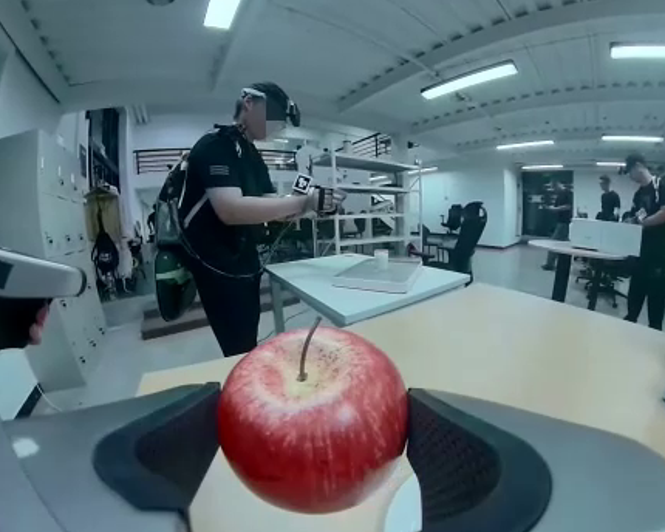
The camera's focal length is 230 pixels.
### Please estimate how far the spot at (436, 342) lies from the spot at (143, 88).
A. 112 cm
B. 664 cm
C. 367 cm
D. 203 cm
C

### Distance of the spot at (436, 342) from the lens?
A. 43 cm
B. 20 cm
A

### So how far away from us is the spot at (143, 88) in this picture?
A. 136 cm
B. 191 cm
B

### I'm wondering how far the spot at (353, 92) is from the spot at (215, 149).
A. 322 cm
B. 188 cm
A

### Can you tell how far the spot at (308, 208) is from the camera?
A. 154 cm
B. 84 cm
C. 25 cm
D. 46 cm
B

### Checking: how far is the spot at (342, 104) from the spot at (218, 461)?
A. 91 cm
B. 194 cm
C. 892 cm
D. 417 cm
D

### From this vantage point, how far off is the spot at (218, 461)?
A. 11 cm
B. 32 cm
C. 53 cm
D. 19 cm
D

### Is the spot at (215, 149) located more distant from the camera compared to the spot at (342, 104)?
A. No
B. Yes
A

